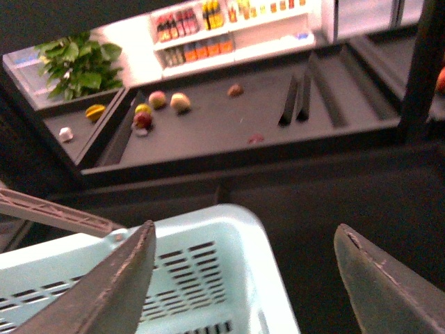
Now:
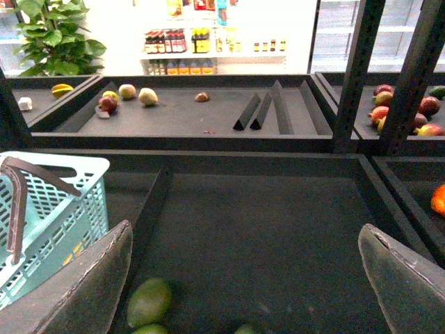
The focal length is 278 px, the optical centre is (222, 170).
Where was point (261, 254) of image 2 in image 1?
hidden
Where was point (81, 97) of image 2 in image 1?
[115, 116]
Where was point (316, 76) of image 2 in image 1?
[359, 41]
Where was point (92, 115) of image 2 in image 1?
[130, 134]
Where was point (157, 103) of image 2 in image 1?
[190, 107]
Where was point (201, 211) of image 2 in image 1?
[271, 236]
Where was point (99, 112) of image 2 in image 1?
[137, 130]
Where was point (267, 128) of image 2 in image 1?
[315, 116]
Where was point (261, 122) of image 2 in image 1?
[306, 109]
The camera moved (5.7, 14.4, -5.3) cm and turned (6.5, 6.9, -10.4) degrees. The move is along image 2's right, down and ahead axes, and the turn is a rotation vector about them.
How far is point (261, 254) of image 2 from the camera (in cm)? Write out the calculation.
Match in image 1: hidden, so can't triangulate
Depth by eye ≈ 60.3 cm
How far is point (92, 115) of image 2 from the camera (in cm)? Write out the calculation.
Match in image 1: (130, 134)
Lens distortion: small
Corrected for the turn = (130, 134) rotated by (-6.5, -6.9, 10.4) degrees = (98, 145)
Shift in y = 145 - 115 = 30 px
Pixels from centre = 145 - 170 = -25 px
Depth = (focal length × move down - pixels from centre × move ahead) / shift = (278 × 14.4 - (-25) × (-5.3)) / 30 = (4003.2 - 132.5) / 30 = 3870.7 / 30 = 129.0 cm
